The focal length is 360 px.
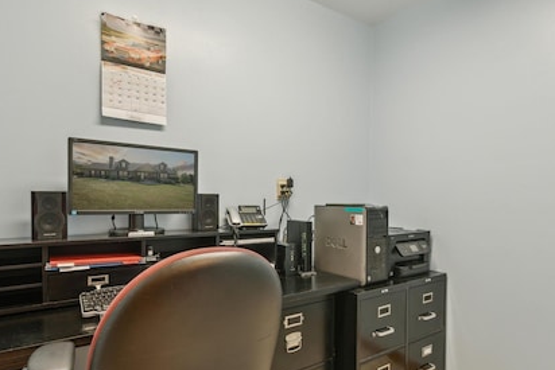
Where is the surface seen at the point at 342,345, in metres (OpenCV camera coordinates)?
(0.36, 0.87, 1.84)

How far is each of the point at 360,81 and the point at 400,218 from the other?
117 cm

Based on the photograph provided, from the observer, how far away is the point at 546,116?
6.03 ft

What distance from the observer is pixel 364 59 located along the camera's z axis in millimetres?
2961

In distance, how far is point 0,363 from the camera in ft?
3.61

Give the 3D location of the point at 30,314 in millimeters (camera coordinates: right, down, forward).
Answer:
(-959, 514, 1473)

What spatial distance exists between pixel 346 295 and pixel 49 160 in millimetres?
1594

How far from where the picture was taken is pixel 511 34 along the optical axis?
79.9 inches

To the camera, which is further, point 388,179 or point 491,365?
point 388,179

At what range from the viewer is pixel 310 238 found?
2.16 metres

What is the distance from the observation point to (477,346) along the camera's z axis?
2062 millimetres

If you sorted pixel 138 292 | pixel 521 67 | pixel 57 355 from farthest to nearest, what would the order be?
1. pixel 521 67
2. pixel 57 355
3. pixel 138 292

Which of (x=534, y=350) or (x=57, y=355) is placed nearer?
(x=57, y=355)

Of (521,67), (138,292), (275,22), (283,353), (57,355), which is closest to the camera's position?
(138,292)

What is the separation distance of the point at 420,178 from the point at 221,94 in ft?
4.81

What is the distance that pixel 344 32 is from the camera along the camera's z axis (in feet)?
9.35

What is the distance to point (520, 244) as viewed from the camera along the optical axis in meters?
1.90

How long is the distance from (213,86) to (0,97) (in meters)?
1.00

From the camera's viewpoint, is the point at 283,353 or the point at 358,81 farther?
the point at 358,81

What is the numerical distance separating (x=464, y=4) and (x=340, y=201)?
1550 mm

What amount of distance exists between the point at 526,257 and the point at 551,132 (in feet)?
2.29

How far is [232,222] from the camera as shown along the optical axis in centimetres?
210

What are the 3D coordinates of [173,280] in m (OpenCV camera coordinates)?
(-0.19, 0.18, 0.68)
